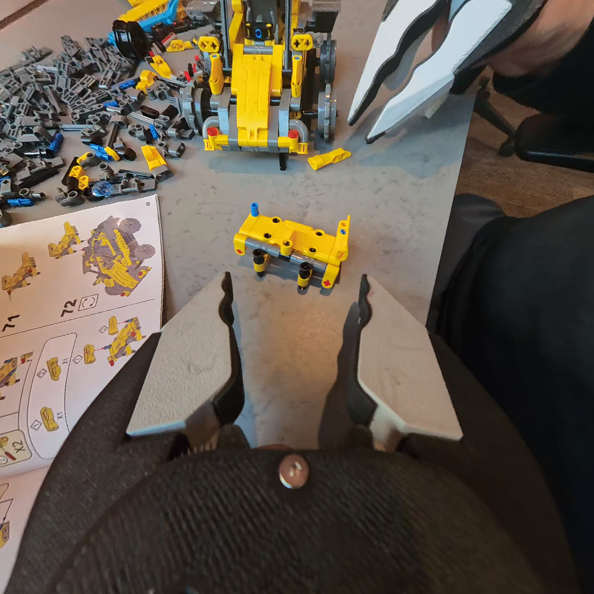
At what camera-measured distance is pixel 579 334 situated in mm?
138

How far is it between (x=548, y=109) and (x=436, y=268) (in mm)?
254

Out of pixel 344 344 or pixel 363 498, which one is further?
pixel 344 344

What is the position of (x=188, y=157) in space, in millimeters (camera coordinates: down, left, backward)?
(-128, 99, -228)

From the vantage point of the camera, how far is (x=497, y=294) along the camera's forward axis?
19.7 centimetres

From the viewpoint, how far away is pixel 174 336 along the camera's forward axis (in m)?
0.09

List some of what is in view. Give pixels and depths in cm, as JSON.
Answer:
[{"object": "yellow sub-assembly", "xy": [292, 246], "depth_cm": 15.8}]

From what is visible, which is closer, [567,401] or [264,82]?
[567,401]

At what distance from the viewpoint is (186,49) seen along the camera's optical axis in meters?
0.30

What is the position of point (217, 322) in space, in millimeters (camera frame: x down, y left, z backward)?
(10, 30, -94)

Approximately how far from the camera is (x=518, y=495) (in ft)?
0.16

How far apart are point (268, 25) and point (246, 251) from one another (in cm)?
17.5

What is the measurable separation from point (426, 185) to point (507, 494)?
222 millimetres

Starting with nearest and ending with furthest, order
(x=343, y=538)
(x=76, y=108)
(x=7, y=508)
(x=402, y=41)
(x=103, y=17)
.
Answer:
(x=343, y=538)
(x=7, y=508)
(x=402, y=41)
(x=76, y=108)
(x=103, y=17)

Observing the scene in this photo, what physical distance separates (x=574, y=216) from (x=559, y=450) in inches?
6.15

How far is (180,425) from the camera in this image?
0.201 ft

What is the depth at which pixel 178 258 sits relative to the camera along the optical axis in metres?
0.19

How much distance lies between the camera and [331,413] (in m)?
0.15
